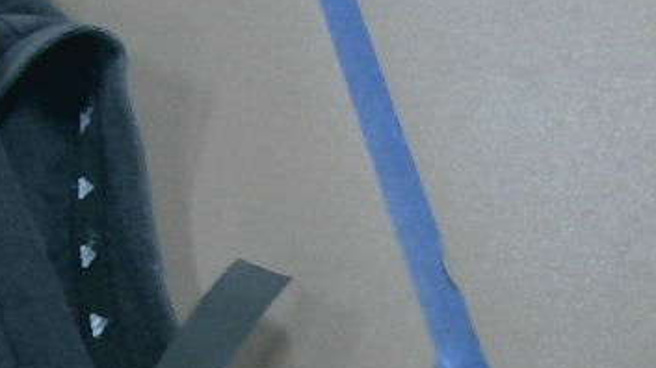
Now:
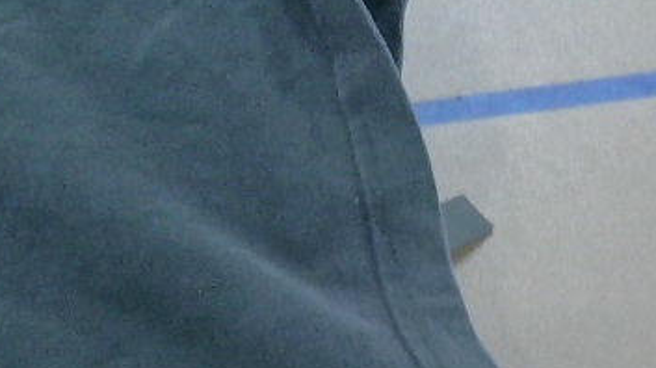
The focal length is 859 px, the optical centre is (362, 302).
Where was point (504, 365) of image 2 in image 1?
out of view
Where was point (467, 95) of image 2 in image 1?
out of view
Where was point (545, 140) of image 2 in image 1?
out of view
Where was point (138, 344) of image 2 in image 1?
out of view
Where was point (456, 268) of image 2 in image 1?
out of view
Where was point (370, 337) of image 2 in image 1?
out of view
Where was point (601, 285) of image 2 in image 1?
out of view
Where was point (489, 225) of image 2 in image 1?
out of view
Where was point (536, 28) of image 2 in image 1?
out of view
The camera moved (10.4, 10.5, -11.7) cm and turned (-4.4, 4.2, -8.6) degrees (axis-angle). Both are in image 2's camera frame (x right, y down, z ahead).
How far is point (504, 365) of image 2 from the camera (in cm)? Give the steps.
Match in image 1: out of view, so can't triangulate
Estimated depth ≈ 25.9 cm
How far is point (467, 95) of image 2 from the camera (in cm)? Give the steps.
Match in image 1: out of view, so can't triangulate
Estimated depth ≈ 29.6 cm
